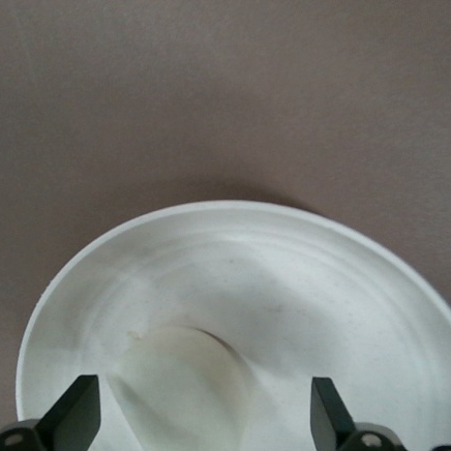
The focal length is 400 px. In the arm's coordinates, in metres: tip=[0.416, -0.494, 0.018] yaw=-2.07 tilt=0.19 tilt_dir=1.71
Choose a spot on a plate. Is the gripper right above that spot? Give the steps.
Plate: at (305, 297)
Where the gripper would land: (204, 404)
Offset right in the image ≈ 0.040 m
Offset up in the image ≈ 0.041 m
Image right, in the arm's axes = (cos(yaw), sin(yaw)) = (cos(-2.07), sin(-2.07)) = (-0.479, -0.878)
Image up, in the arm's axes = (-sin(yaw), cos(yaw)) = (0.878, -0.479)
Move = offset right × image right + offset up × image up = 0.040 × (-0.479, -0.878) + 0.041 × (0.878, -0.479) = (0.017, -0.055) m
Goal = tip + move = (0.416, -0.494) + (0.017, -0.055) = (0.433, -0.549) m
Distance to move = √(0.017² + (-0.055)²) = 0.058 m
Lined up (within 0.02 m)? 0.058 ≥ 0.02, so no
